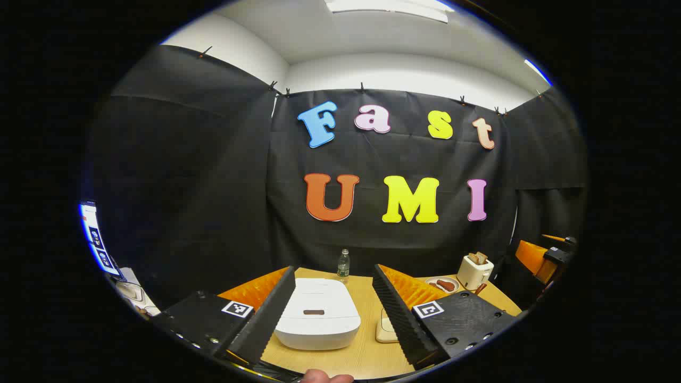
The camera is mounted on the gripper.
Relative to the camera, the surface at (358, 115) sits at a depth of 36.1 in.
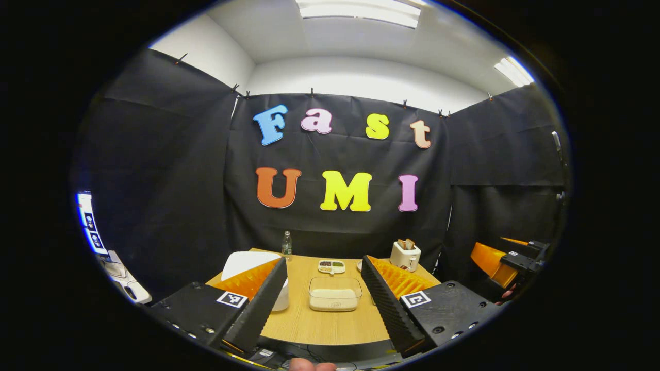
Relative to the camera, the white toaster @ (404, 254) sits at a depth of 27.2 in.
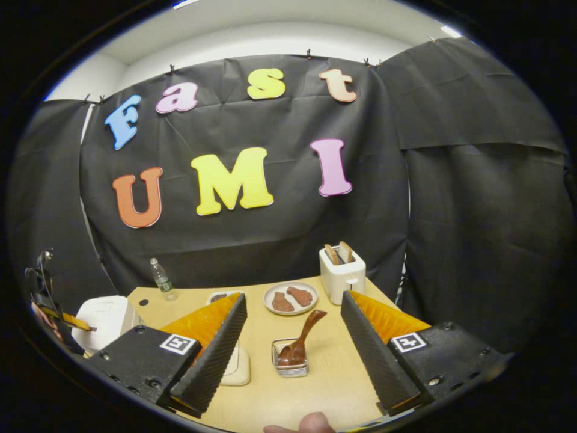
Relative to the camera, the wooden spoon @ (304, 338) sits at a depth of 13.7 in.
